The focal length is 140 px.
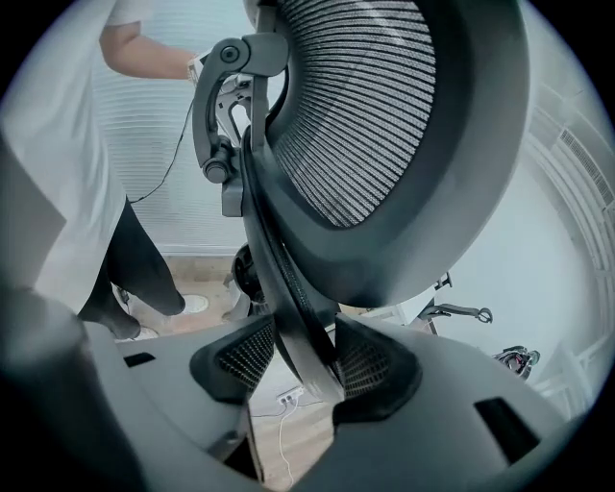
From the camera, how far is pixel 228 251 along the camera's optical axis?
3.632 feet

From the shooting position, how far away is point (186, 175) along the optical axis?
2.109 feet

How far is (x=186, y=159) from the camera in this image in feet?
1.934

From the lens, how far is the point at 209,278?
0.968m

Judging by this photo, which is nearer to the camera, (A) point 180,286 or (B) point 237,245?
(A) point 180,286

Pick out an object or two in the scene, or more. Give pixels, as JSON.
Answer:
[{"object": "mesh backrest", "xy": [365, 107]}]

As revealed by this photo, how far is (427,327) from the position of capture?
1.773m

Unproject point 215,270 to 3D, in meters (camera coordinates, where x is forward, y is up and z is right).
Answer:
(1.022, -0.214, -0.728)

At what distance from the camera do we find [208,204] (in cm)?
81.8

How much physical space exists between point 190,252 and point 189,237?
0.132m

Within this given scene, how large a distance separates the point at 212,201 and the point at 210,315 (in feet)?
2.541

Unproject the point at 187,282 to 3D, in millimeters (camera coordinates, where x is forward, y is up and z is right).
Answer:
(861, -289, -876)

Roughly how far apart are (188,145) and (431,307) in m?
2.446

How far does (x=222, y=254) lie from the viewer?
1.096m

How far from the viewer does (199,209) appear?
0.812m

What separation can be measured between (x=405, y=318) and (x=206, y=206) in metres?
1.306
